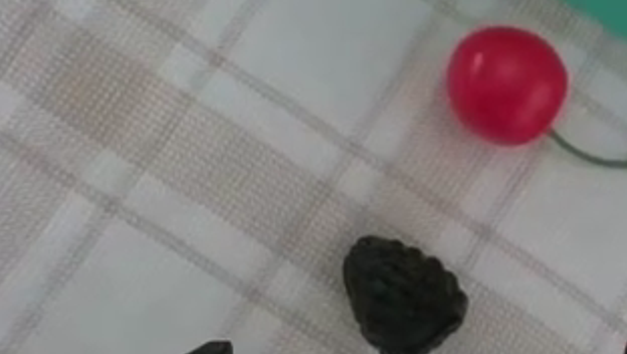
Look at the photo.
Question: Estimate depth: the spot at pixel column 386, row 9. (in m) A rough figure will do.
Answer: 0.15 metres.

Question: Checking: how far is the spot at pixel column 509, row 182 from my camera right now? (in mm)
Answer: 149 millimetres.

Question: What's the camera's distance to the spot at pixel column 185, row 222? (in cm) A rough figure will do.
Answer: 14 centimetres.

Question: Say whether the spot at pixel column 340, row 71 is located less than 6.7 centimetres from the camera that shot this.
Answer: No.

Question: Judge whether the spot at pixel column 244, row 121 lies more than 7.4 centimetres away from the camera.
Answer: Yes.

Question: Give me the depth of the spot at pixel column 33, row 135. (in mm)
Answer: 145 millimetres.

